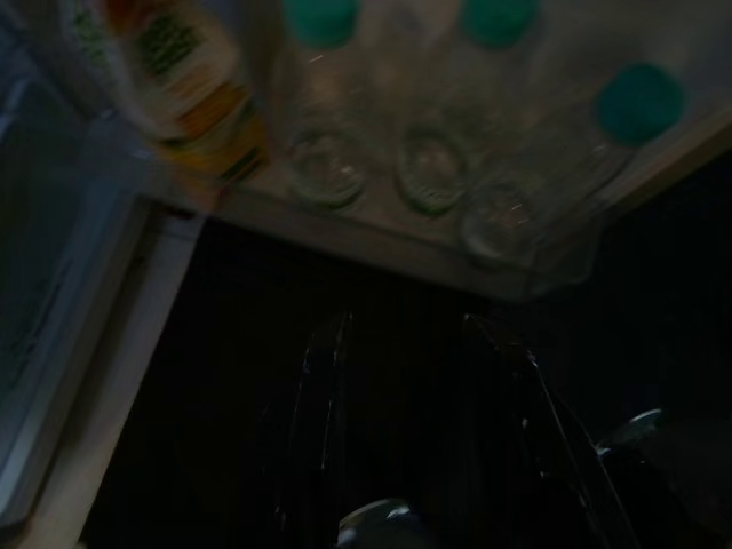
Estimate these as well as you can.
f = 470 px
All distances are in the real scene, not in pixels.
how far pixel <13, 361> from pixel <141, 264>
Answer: 132 mm.
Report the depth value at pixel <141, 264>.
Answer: 448 mm.
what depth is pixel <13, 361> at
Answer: 353 mm.
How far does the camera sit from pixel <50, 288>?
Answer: 366 mm.
